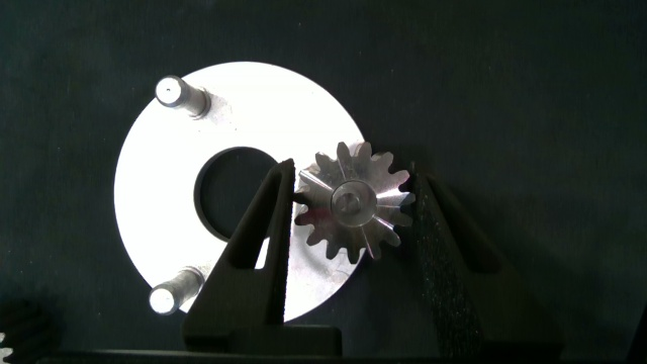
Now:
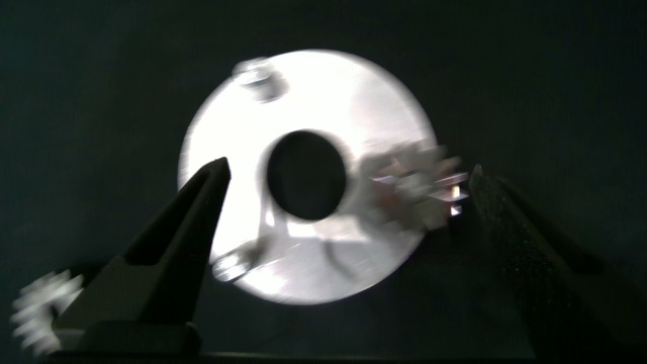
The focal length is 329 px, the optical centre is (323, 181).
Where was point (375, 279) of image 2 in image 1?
[320, 296]
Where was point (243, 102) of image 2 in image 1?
[169, 121]
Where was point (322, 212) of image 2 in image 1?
hidden
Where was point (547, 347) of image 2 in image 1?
on the gripper
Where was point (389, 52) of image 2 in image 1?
[321, 60]
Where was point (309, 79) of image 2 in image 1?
[238, 93]
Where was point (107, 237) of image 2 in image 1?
[34, 272]
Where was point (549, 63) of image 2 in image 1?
[482, 65]
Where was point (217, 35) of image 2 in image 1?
[138, 49]
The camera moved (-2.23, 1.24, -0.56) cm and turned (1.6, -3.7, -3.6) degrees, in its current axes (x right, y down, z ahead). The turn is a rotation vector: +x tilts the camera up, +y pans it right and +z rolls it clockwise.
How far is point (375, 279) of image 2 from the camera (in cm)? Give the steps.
Same point in image 1: (320, 296)
Lens distortion: small
Without the rotation = (320, 296) rotated by (-1.6, 3.7, 3.6) degrees = (334, 307)
Disparity in x = 334 - 375 = -41 px
Pixels from centre = 334 - 323 = 11 px
Depth = (focal length * move right - pixels from centre * move ahead) / disparity = (329 * (-2.23) - 11 * (-0.56)) / (-41) = (-733.67 - (-6.16)) / (-41) = -727.51 / (-41) = 17.7 cm
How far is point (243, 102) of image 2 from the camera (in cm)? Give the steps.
Same point in image 1: (169, 121)
Lens distortion: small
Without the rotation = (169, 121) rotated by (-1.6, 3.7, 3.6) degrees = (198, 123)
Disparity in x = 198 - 243 = -45 px
Pixels from centre = 198 - 323 = -125 px
Depth = (focal length * move right - pixels from centre * move ahead) / disparity = (329 * (-2.23) - (-125) * (-0.56)) / (-45) = (-733.67 - 70) / (-45) = -803.67 / (-45) = 17.9 cm
